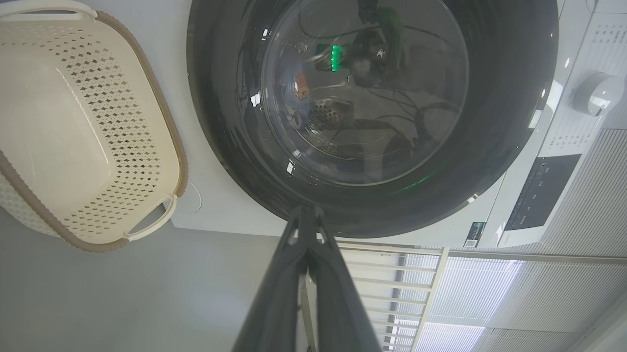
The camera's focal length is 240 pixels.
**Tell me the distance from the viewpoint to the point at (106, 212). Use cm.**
It's about 36.7 centimeters away.

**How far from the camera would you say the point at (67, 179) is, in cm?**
About 36.7 centimeters.

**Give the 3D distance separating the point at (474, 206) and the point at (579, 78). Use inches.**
About 8.6 inches, straight-line.

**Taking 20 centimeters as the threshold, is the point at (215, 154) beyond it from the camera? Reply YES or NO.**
YES

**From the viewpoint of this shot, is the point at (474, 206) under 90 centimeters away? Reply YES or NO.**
YES

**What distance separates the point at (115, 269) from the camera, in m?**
0.443 meters from the camera.

